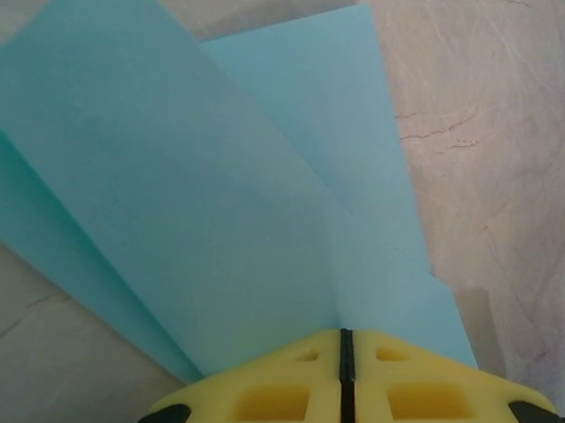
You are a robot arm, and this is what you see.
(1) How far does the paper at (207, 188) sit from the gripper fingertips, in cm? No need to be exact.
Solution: 5cm
